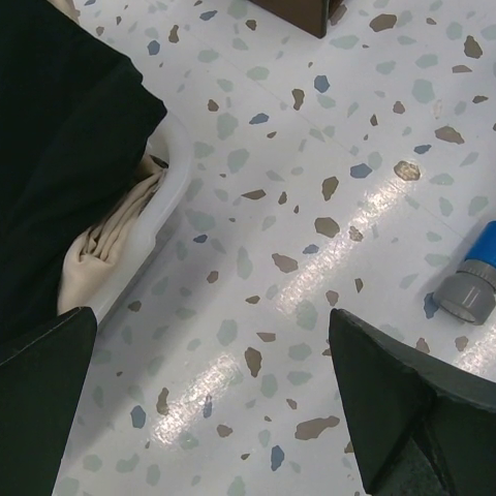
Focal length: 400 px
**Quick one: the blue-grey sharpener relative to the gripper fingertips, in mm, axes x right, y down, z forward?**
(150, 2, 95)

